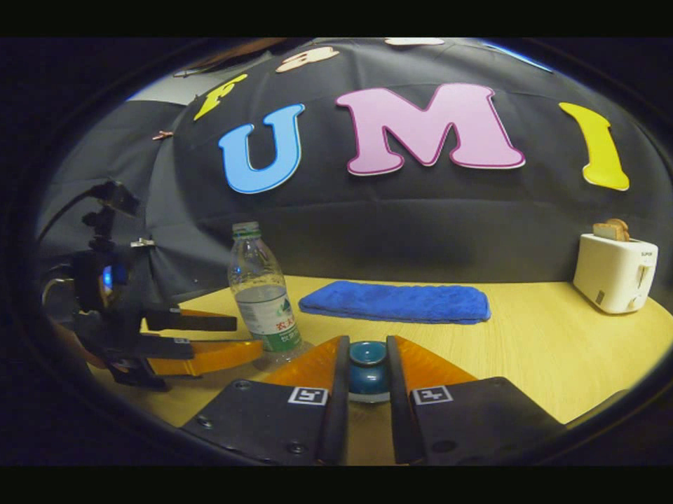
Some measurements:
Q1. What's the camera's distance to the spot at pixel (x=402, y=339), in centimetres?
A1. About 12.8 centimeters.

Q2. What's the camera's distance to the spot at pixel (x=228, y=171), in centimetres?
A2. About 57.3 centimeters.

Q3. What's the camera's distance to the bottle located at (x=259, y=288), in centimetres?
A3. About 21.0 centimeters.

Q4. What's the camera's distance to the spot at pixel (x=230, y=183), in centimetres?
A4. About 59.0 centimeters.

